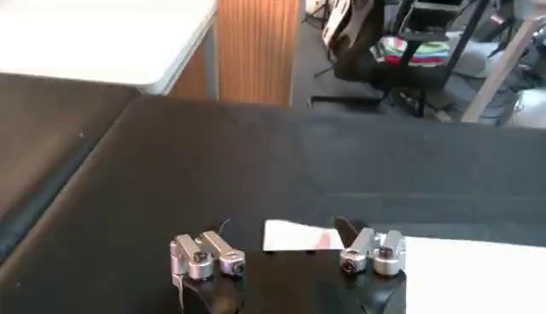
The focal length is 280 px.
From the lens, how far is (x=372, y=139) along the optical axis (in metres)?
0.34

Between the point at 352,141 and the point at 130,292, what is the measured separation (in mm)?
261

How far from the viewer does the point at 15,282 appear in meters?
0.19

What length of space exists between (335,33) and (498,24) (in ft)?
5.85

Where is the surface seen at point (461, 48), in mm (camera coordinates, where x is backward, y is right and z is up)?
(-2008, 1374, 785)

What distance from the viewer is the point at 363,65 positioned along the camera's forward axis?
1.33 metres

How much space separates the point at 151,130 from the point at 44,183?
10.8 cm

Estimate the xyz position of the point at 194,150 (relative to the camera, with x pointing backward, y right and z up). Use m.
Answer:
(-0.295, -0.081, 0.007)

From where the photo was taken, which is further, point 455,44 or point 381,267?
point 455,44

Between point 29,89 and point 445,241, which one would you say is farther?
point 29,89

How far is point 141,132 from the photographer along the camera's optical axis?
0.31 meters

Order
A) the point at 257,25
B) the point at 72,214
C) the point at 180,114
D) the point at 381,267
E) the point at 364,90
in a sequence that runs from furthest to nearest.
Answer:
the point at 364,90 → the point at 257,25 → the point at 180,114 → the point at 72,214 → the point at 381,267

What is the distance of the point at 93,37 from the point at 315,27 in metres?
3.04

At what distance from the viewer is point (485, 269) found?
0.723ft

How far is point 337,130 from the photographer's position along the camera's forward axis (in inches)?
13.51

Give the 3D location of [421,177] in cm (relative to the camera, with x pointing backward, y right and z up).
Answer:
(-29.3, 15.7, -2.1)

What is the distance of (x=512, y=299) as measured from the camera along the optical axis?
0.20 m

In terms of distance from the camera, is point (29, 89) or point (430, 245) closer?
point (430, 245)

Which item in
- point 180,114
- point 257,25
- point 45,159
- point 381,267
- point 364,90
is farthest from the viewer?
point 364,90

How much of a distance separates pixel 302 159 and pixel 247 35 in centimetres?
67.4

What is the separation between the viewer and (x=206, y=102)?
0.36 metres

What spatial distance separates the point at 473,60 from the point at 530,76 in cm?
61.9

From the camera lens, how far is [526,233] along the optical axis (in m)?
0.25
